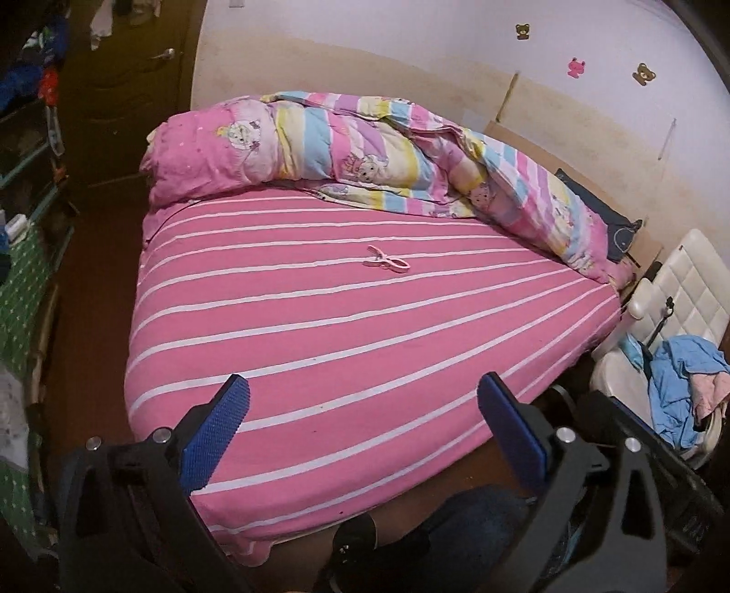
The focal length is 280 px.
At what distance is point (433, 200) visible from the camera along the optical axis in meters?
0.816

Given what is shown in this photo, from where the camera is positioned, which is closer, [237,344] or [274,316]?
[237,344]

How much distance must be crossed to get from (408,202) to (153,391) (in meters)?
0.759

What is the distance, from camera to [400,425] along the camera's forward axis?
355mm

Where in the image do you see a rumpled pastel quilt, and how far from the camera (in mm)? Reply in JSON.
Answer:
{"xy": [365, 151], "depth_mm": 696}

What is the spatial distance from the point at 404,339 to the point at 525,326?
0.318 metres

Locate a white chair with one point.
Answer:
(675, 292)

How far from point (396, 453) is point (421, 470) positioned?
0.213 ft

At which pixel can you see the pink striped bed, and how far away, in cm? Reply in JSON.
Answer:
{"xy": [320, 347], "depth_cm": 39.3}

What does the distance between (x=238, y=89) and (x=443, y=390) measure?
1774 millimetres

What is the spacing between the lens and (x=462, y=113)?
193.6cm

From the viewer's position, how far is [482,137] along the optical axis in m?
0.922

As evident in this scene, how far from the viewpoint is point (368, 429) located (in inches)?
13.33

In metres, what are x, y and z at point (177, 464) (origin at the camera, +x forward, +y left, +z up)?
(0.059, 0.056, -0.050)

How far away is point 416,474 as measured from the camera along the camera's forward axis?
0.351 metres

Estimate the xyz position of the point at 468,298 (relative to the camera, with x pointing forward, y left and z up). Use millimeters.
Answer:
(571, -226, -2)

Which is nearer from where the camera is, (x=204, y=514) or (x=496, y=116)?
(x=204, y=514)

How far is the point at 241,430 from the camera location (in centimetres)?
28.4

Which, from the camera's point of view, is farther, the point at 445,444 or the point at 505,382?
the point at 505,382

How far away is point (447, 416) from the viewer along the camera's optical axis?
1.272 feet
